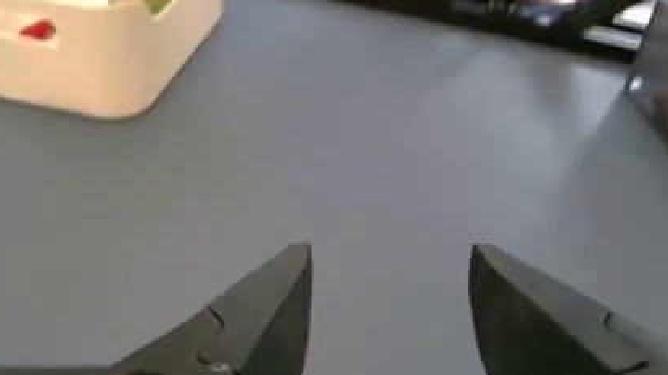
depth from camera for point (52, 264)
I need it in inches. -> 9.8
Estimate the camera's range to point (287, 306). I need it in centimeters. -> 8.1
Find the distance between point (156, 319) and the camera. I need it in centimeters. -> 23.5
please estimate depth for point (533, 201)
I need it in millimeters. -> 322
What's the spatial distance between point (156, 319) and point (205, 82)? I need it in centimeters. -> 19.4
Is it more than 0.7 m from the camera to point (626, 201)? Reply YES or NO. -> NO
